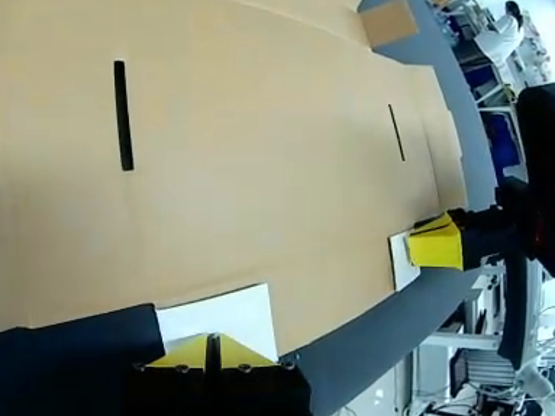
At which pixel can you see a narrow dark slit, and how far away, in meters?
(123, 118), 0.097 meters

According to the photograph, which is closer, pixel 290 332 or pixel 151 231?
pixel 151 231

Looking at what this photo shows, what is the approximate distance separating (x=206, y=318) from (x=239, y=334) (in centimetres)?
1.6

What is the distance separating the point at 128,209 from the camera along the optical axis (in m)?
0.093

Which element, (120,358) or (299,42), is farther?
(299,42)

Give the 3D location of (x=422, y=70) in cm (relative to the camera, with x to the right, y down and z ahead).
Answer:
(14.4, -13.0, 25.0)

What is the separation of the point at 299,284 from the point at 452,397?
1.841 meters

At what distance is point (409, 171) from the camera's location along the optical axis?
21.8 centimetres

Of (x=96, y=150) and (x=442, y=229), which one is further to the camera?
(x=442, y=229)

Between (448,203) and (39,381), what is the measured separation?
0.294m

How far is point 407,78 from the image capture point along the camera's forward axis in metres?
0.249

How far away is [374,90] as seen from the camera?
21.3cm

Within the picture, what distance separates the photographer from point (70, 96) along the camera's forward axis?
0.279 feet

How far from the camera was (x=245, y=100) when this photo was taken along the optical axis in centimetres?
13.3

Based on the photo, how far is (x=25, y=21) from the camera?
0.074 m

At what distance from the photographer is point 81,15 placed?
9.1 cm

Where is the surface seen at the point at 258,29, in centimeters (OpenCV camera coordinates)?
(-0.6, -10.0, 15.1)

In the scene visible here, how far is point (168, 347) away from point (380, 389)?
1706 mm
